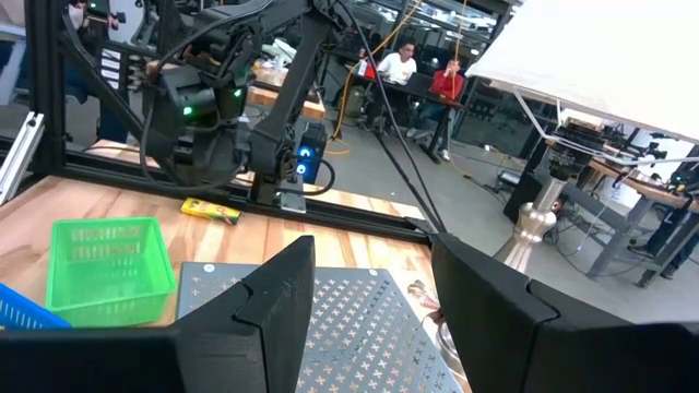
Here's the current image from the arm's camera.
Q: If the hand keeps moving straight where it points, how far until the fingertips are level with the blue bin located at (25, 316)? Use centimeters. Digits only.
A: 16
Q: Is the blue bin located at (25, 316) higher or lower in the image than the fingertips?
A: lower
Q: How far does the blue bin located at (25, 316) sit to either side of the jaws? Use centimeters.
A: left 29
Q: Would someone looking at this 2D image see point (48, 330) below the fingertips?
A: yes
